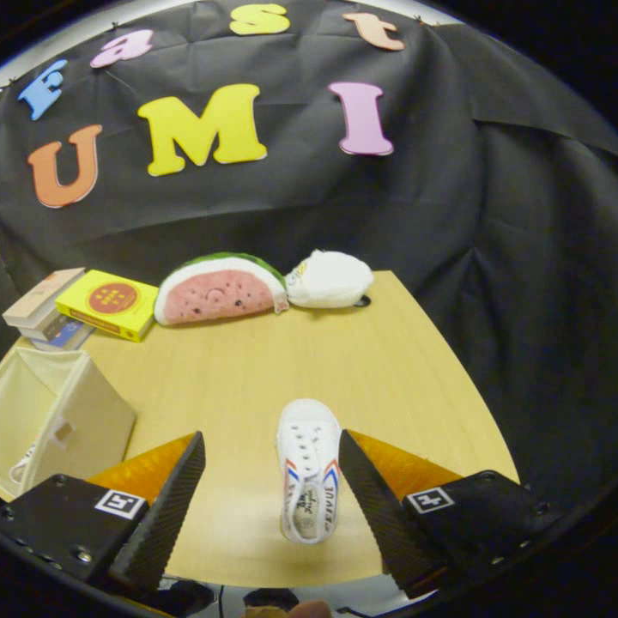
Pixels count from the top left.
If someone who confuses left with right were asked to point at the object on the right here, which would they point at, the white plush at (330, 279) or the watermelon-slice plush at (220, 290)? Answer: the watermelon-slice plush
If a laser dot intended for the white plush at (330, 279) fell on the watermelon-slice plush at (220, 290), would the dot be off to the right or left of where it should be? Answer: left
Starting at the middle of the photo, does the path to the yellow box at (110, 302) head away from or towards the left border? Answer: towards
